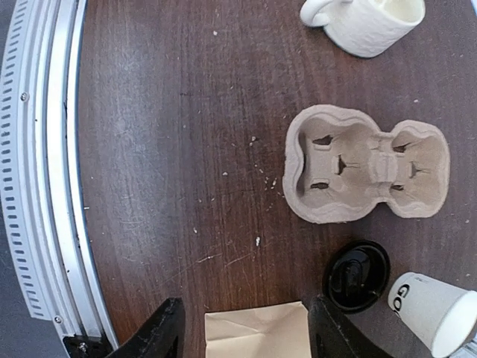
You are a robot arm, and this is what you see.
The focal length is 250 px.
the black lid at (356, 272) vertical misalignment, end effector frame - Down 12 cm.
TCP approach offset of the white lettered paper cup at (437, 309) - 5 cm.
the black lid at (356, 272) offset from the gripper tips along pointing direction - 14 cm.
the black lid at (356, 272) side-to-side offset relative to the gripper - Right 13 cm.
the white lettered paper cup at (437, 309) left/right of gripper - Right.
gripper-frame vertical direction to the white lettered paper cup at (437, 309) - Down.
